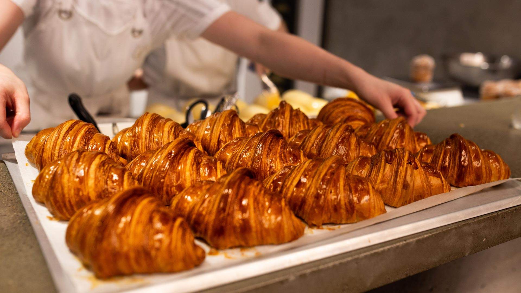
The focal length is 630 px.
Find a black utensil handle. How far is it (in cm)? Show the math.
Position in the image: (80, 110)
Endpoints: (69, 95), (100, 131)
Apparent span = √((100 - 69)² + (131 - 95)²) = 48 px
Actual span ≈ 7.1 cm
Depth = focal length × actual span / apparent span = 630 × 7.1 / 48 = 93.2 cm
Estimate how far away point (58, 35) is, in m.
1.25
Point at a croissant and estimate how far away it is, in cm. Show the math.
Position in the image: (132, 236)
Endpoints: (66, 229), (202, 248)
Apparent span = √((202 - 66)² + (248 - 229)²) = 137 px
Actual span ≈ 13.8 cm
Depth = focal length × actual span / apparent span = 630 × 13.8 / 137 = 63.5 cm
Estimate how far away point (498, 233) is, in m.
0.78
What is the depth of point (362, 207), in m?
0.72
